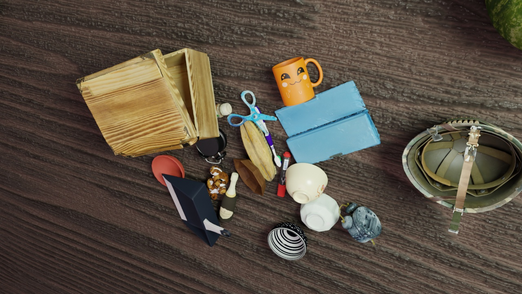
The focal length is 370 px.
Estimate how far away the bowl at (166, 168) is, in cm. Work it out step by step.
Edges: (153, 158), (166, 185)
Real size ≈ 9.8 cm
Size in pixels = √((166 − 153)² + (185 − 158)²) = 30 px
Distance from the camera = focal length × real size / size in pixels = 370 × 9.8 / 30 = 120.9 cm
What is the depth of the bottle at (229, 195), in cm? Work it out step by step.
Edges: (237, 173), (223, 222)
Real size ≈ 16.0 cm
Size in pixels = √((237 − 223)² + (222 − 173)²) = 51 px
Distance from the camera = focal length × real size / size in pixels = 370 × 16.0 / 51 = 116.1 cm
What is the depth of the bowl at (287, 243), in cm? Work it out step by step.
Edges: (267, 240), (307, 240)
Real size ≈ 12.2 cm
Size in pixels = 307 − 267 = 40 px
Distance from the camera = focal length × real size / size in pixels = 370 × 12.2 / 40 = 112.8 cm
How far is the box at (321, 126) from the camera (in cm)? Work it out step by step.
Edges: (286, 143), (367, 111)
Real size ≈ 22.1 cm
Size in pixels = √((367 − 286)² + (143 − 111)²) = 87 px
Distance from the camera = focal length × real size / size in pixels = 370 × 22.1 / 87 = 94.0 cm
